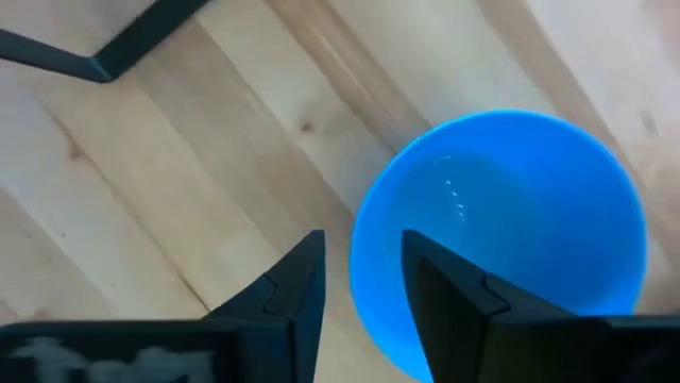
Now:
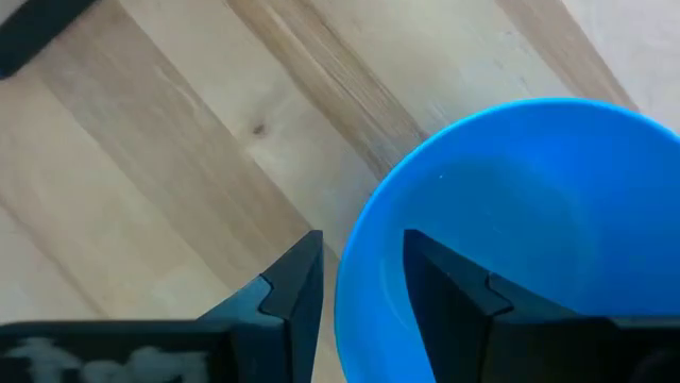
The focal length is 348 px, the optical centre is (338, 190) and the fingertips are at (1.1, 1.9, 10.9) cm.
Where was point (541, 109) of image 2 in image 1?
[512, 118]
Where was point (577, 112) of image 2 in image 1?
[538, 125]
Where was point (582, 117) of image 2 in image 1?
[542, 129]
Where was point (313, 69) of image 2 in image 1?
[349, 80]
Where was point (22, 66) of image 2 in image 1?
[123, 73]
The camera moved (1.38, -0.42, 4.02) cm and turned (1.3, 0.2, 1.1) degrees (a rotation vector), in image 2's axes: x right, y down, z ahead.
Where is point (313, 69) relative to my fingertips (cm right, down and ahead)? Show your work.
Match in image 1: (349, 80)
Lens distortion: small
With the camera's turn undone = (349, 80) rotated by (-1.3, -0.2, -1.1) degrees = (346, 88)
Parallax in x = 346 − 313 = 33 px
Pixels from centre = 346 − 338 = 8 px
Depth = (focal length × move right − pixels from centre × move ahead) ÷ parallax = (348 × 1.38 − 8 × 4.02) ÷ 33 = (480.24 − 32.16) ÷ 33 = 448.08 ÷ 33 = 13.6 cm
Right of the camera = (x − centre x) × depth ÷ focal length = (313 − 338) × 13.6 ÷ 348 = -1.0 cm
Down from the camera = (y − centre y) × depth ÷ focal length = (69 − 190) × 13.6 ÷ 348 = -4.7 cm
Offset = (right, down, depth) − fingertips = (-1.0, -4.7, 13.6) − (1.1, 1.9, 10.9) = (-2.1, -6.6, 2.7) cm
Would the fingertips close on that exact spot? no
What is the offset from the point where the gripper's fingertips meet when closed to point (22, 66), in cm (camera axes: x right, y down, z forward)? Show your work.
Match in image 1: (123, 73)
Lens distortion: small
With the camera's turn undone = (123, 73) rotated by (-1.3, -0.2, -1.1) degrees = (121, 86)
Parallax in x = 121 − 22 = 99 px
Pixels from centre = 121 − 338 = -217 px
Depth = (focal length × move right − pixels from centre × move ahead) ÷ parallax = (348 × 1.38 − (-217) × 4.02) ÷ 99 = (480.24 − (-872.34)) ÷ 99 = 1352.58 ÷ 99 = 13.7 cm
Right of the camera ≈ -12.6 cm
Down from the camera ≈ -4.9 cm
Offset = (right, down, depth) − fingertips = (-12.6, -4.9, 13.7) − (1.1, 1.9, 10.9) = (-13.7, -6.8, 2.8) cm
Would the fingertips close on that exact spot? no
